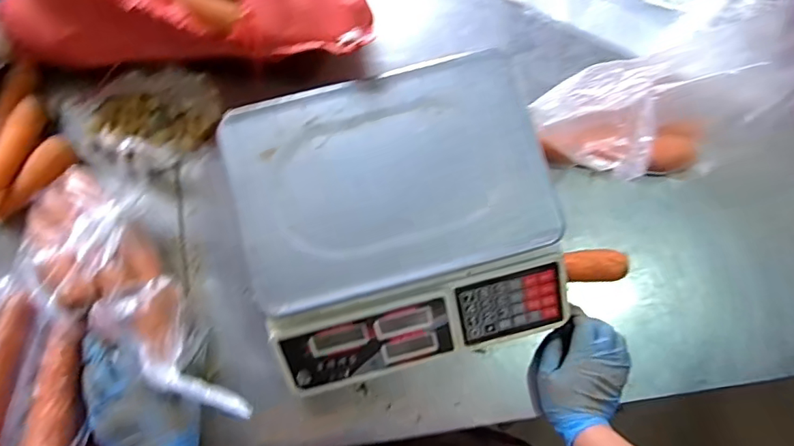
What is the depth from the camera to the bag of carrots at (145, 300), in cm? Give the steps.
Opposite edges: (64, 173), (246, 418)
True size across the line of sight ≈ 33.4 cm
Size in the image = √((246 - 64)² + (418 - 173)²) = 305 px
Focal length ≈ 500 px
Depth = focal length × true size / size in the image = 500 × 33.4 / 305 = 54.8 cm
